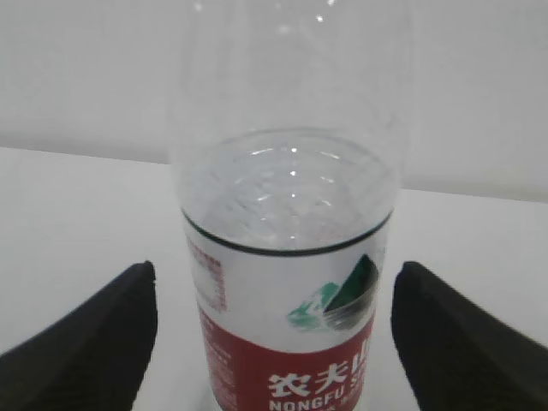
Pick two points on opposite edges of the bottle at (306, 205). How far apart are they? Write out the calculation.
Real span ~ 16.4 cm
Edges: (181, 205), (393, 205)
Span in pixels = 393 - 181 = 212 px
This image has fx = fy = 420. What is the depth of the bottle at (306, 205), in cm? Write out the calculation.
Depth = focal length * real span / span in pixels = 420 * 16.4 / 212 = 32.5 cm
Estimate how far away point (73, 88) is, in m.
0.375
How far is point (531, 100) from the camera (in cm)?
30.5
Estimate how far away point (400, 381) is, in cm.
20.4
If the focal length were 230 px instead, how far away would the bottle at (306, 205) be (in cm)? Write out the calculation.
Depth = focal length * real span / span in pixels = 230 * 16.4 / 212 = 17.8 cm
